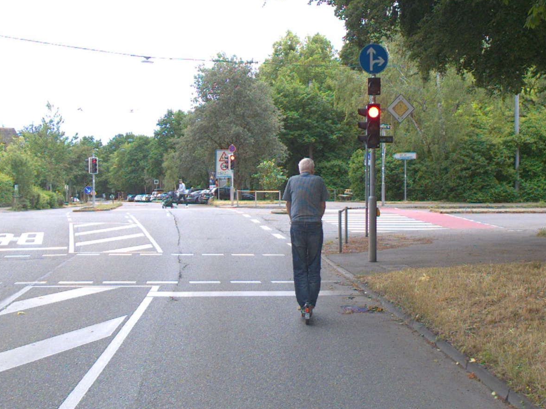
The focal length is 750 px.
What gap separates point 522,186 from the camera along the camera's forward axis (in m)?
46.6

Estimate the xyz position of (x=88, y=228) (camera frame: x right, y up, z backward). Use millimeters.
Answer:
(-6263, -764, -25508)

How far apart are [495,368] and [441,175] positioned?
41.6m

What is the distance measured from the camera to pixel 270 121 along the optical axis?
54.9 meters

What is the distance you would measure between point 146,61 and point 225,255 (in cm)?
1542

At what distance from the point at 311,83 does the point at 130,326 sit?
58.4 meters

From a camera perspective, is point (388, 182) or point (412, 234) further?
point (388, 182)

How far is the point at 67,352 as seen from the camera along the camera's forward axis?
23.7 ft

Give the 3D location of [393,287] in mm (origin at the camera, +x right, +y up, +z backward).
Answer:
(1651, -1084, -10298)

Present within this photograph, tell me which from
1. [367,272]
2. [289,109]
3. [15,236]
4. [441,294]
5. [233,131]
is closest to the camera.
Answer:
[441,294]

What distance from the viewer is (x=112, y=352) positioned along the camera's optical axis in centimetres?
731

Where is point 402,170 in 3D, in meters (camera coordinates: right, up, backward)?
(8.16, 2.03, -47.06)

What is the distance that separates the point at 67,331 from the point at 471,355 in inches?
170

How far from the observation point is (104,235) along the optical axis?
22.7 meters

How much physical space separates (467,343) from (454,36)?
11.5 metres

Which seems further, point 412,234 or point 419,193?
point 419,193

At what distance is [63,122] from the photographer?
65.3 meters

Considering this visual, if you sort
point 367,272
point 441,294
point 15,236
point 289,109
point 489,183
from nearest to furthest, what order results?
point 441,294, point 367,272, point 15,236, point 489,183, point 289,109

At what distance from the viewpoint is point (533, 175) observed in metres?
46.6

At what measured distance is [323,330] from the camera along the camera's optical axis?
8.46 metres

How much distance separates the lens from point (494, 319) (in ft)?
24.5

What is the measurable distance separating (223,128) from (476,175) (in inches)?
739

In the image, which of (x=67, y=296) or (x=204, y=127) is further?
(x=204, y=127)
